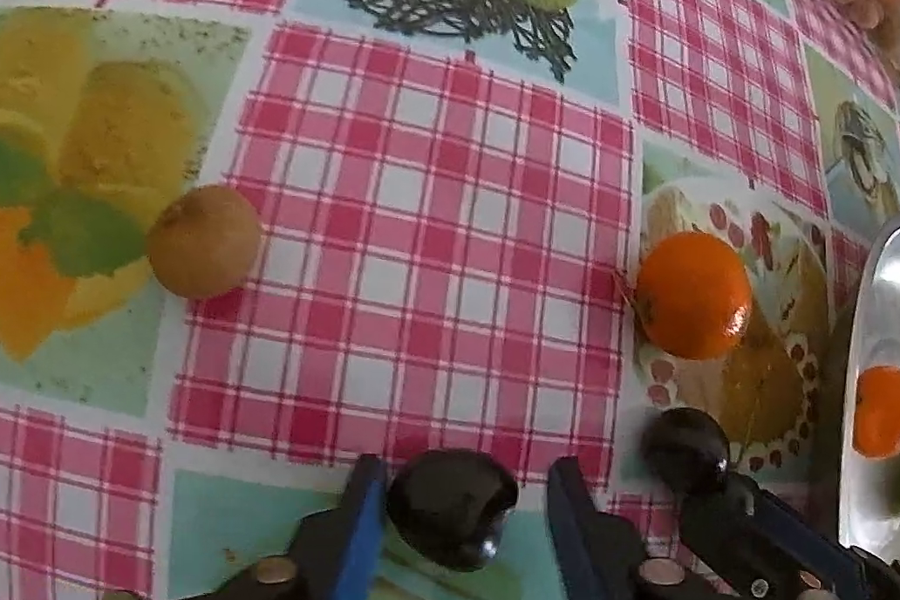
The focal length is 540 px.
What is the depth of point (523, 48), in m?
0.163
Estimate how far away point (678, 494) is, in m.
0.145
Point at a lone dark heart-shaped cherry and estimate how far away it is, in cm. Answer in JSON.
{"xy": [453, 508], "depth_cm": 11.1}
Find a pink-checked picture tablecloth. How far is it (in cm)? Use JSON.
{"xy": [436, 203], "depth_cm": 14.5}
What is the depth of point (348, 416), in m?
0.129
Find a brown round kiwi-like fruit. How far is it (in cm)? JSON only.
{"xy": [205, 242], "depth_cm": 10.3}
